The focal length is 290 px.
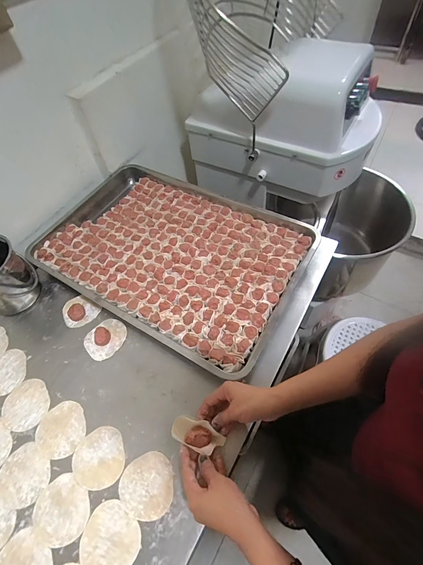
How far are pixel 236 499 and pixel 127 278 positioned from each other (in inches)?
17.27

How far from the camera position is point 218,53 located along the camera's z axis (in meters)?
0.638

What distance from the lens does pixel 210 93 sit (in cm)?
74.7

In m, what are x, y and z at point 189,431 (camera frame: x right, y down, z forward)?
(-0.034, 0.234, 0.450)

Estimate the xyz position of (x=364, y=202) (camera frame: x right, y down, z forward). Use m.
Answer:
(0.712, -0.374, 1.331)

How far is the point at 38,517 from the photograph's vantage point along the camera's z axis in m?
0.426

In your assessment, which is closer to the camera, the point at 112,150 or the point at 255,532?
the point at 255,532

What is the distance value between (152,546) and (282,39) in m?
1.275

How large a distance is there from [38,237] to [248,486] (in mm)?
1073

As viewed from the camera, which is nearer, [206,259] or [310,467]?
[206,259]

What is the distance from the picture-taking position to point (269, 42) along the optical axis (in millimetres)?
950

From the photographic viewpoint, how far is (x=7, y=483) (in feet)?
1.487

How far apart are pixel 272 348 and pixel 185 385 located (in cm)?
17.1

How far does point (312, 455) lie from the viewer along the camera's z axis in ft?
3.609

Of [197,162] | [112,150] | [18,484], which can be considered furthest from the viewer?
[197,162]

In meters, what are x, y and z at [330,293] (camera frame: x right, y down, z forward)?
(0.520, 0.049, 1.252)

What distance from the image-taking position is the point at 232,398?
42.5cm

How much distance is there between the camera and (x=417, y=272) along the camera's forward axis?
1.448 meters

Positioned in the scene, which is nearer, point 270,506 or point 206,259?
point 206,259

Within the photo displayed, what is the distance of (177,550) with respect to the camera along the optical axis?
39.7 cm

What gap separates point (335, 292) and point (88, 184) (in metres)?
1.041

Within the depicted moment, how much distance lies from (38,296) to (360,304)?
4.492 ft

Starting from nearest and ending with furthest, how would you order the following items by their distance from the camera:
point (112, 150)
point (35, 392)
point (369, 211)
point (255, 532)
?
point (255, 532) → point (35, 392) → point (112, 150) → point (369, 211)
